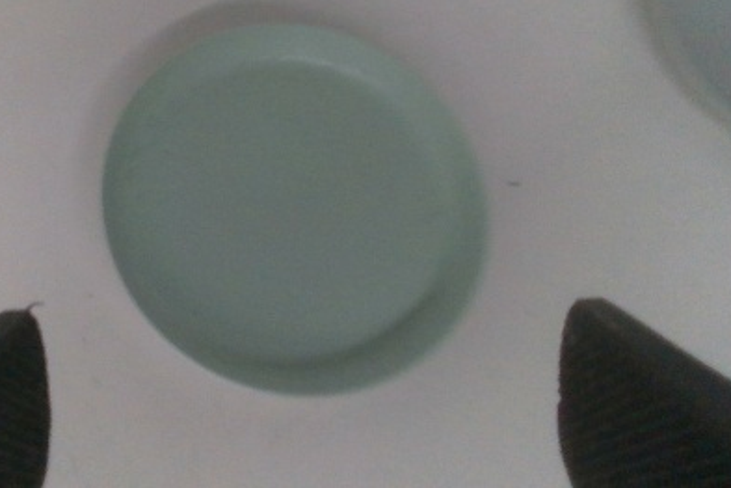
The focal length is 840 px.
How far do the arm's fingertips sit from the mint bowl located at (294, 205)? Use a full sentence.
The distance from the fingertips to the mint bowl is 29.2 cm.
